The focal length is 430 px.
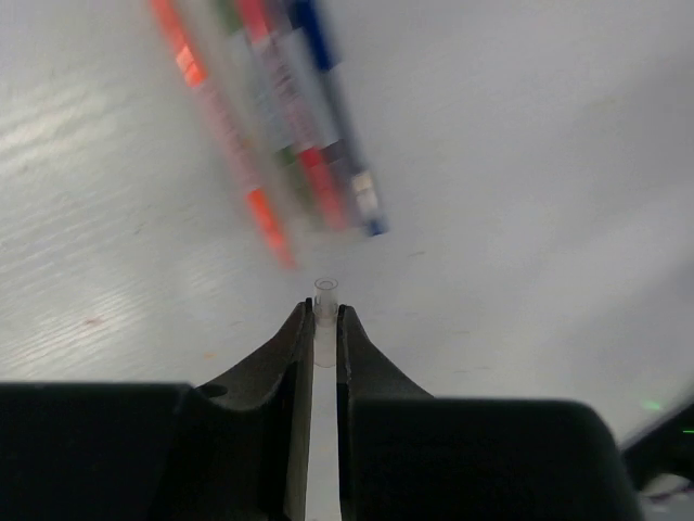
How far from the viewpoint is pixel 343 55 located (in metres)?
0.194

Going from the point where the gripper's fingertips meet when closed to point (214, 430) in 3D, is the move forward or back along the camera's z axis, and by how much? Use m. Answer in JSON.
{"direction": "back", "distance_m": 0.112}

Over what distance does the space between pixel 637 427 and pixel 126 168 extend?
50.4 centimetres

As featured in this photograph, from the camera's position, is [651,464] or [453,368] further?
[651,464]

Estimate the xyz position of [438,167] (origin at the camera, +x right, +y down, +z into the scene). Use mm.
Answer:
(51, -53, 234)

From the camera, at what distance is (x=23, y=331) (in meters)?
0.183

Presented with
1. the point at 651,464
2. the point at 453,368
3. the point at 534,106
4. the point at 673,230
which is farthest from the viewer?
the point at 651,464

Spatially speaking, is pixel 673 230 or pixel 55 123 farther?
pixel 673 230

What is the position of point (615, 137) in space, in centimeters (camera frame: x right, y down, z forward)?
(17.8, -8.3, 27.6)

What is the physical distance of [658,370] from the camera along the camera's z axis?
404mm

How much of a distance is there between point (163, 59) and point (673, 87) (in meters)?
0.316

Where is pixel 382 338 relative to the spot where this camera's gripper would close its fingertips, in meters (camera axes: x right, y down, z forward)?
(0.028, 0.028, 0.111)

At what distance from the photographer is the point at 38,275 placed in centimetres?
17.8

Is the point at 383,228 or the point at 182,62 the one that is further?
the point at 383,228

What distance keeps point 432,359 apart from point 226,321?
0.140 meters

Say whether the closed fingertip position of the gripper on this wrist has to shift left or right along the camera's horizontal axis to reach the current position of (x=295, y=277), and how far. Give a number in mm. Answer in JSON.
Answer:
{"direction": "left", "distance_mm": 20}

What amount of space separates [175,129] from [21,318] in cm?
10.5

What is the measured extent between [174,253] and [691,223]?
1.278ft

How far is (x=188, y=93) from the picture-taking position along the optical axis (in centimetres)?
17.6

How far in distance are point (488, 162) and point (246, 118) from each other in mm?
139

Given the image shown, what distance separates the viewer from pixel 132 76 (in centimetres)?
16.7

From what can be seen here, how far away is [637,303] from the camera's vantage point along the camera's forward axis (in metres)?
0.351

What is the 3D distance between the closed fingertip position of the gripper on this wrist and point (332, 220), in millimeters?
80

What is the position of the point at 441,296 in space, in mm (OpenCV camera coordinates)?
(61, 21, 267)

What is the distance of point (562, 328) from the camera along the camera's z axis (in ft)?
1.064

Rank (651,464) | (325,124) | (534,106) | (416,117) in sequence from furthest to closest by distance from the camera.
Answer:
(651,464)
(534,106)
(416,117)
(325,124)

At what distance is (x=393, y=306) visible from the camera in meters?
0.255
